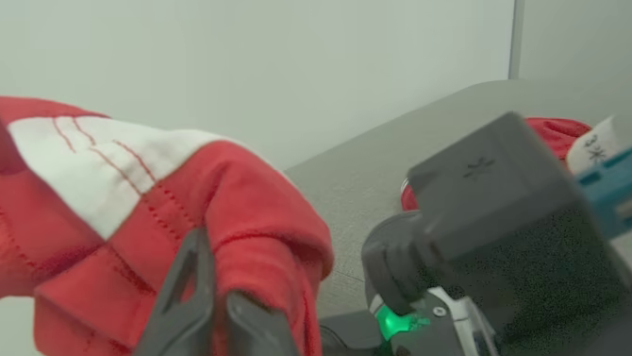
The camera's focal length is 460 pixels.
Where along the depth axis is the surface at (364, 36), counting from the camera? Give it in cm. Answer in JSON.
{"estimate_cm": 101.6}
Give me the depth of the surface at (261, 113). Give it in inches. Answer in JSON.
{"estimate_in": 33.5}
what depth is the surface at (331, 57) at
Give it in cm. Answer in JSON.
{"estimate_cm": 97.2}
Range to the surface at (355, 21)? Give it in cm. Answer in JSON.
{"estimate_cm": 100.0}
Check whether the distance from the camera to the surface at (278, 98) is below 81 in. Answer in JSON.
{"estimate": true}
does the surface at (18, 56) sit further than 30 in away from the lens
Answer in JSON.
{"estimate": false}
